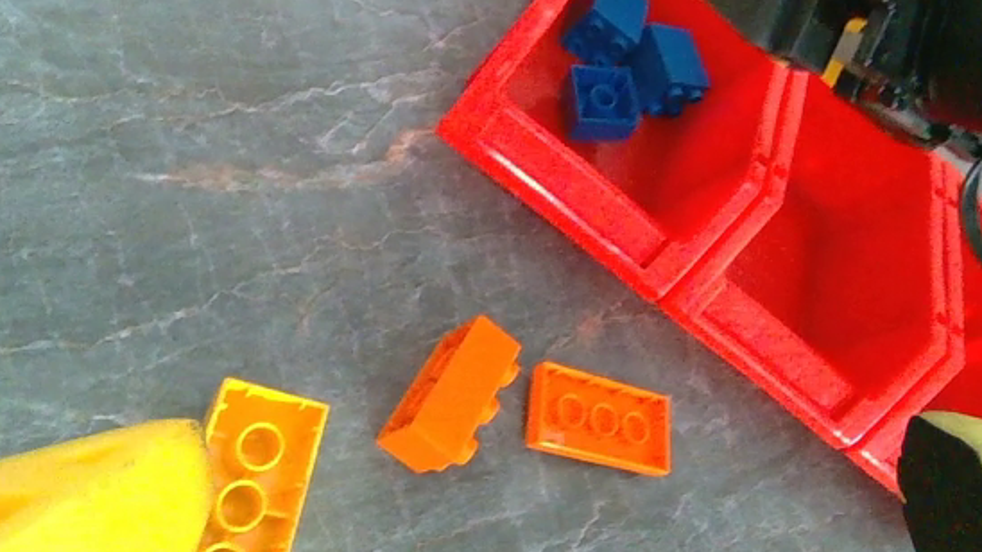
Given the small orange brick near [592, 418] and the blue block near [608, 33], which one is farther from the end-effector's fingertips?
the blue block
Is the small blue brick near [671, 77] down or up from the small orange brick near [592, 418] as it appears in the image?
up
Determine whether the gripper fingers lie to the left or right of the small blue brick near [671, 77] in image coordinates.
left
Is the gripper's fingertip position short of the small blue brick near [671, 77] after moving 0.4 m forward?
no
